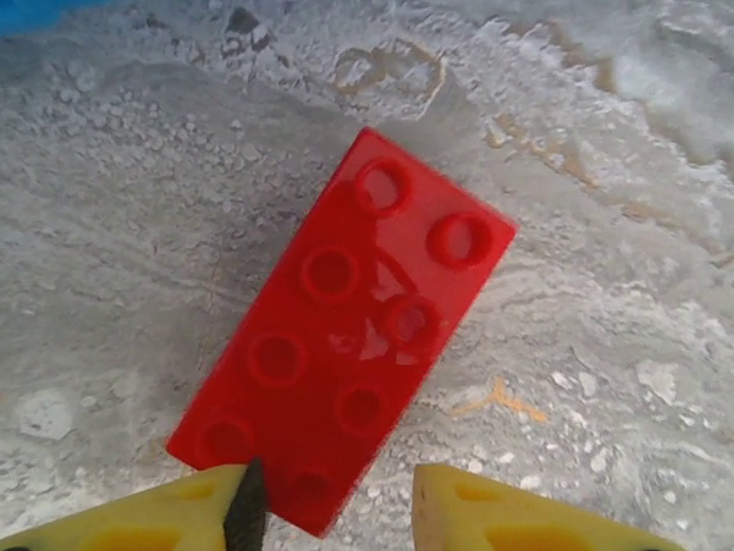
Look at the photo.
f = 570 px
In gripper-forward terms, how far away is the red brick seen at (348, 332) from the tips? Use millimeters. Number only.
10
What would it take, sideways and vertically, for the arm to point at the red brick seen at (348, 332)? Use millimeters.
right by 2 / up by 25
